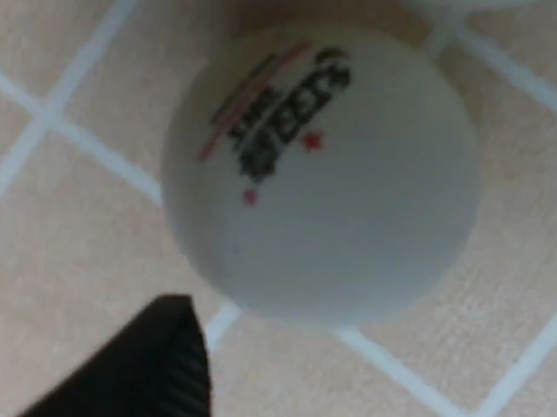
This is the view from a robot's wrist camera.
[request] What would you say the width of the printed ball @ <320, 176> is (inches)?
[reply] 1.6in
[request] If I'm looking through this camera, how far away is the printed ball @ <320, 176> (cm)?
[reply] 12.2cm
